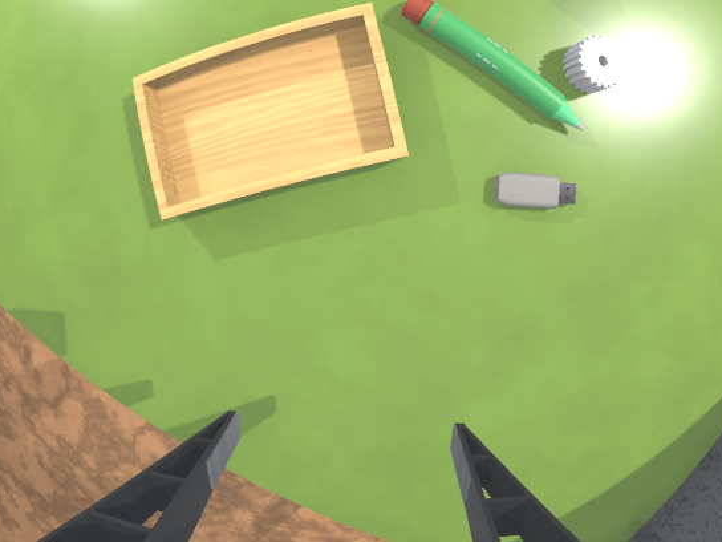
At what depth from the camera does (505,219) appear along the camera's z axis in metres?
0.23

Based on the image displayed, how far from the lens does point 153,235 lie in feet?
0.80

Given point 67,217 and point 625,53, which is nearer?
point 625,53

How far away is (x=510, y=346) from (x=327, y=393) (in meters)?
0.12

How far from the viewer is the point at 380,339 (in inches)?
9.95

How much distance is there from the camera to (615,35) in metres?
0.20

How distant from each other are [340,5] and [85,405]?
1.25 meters

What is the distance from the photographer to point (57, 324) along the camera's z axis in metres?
0.26

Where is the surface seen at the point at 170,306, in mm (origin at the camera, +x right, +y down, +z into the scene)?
(-121, 23, 253)

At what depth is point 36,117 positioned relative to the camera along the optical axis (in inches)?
8.89

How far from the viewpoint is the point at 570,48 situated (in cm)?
20.4

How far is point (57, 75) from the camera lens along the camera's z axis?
219 millimetres

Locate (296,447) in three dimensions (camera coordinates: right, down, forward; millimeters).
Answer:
(-45, 120, 274)

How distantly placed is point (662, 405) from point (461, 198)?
231 mm

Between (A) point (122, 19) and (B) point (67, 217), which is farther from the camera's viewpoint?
(B) point (67, 217)

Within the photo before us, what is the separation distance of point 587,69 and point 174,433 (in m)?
0.35

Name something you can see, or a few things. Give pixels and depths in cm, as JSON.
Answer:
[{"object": "tray", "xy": [270, 110], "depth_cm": 22.1}, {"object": "gear", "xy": [588, 67], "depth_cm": 19.0}, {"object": "marker", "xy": [489, 57], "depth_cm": 19.8}, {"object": "USB stick", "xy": [532, 190], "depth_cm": 22.0}]
